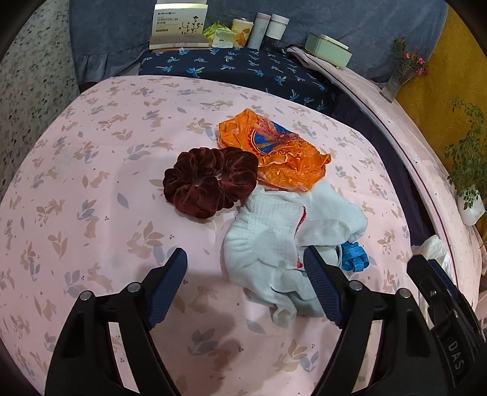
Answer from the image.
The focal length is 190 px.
If the camera's axes are x right, y up, z backward, what are the coordinates of the orange wrapper relative to the camera, in centimeters? -> [4.8, 3.4, -18.2]
